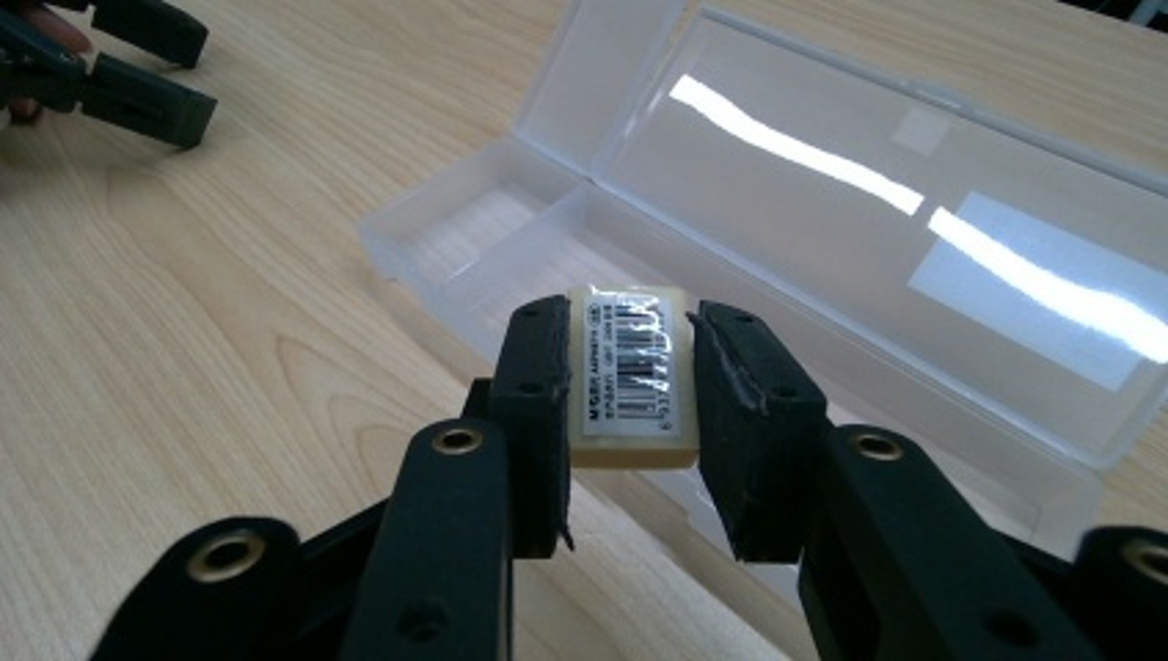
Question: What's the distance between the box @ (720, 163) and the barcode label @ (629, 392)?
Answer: Approximately 5.0 inches

